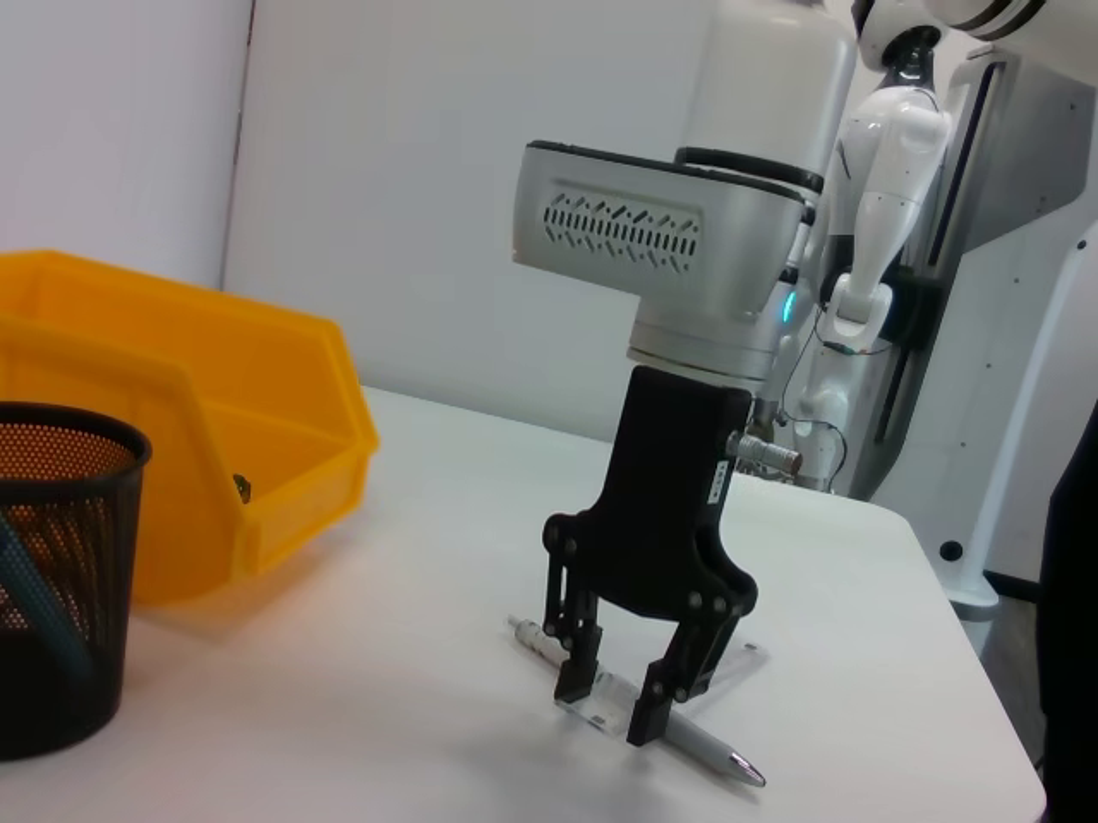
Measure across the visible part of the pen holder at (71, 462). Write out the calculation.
True size ≈ 12.4 cm
Edges: (75, 410), (75, 743)
Size in pixels = 743 - 410 = 333 px
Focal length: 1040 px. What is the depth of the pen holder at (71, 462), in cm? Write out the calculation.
Depth = focal length · true size / size in pixels = 1040 · 12.4 / 333 = 38.7 cm
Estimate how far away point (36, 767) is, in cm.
36.4
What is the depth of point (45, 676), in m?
0.361
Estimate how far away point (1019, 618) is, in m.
2.774
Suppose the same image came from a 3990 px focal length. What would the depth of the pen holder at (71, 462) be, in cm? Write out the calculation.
Depth = focal length · true size / size in pixels = 3990 · 12.4 / 333 = 148.6 cm
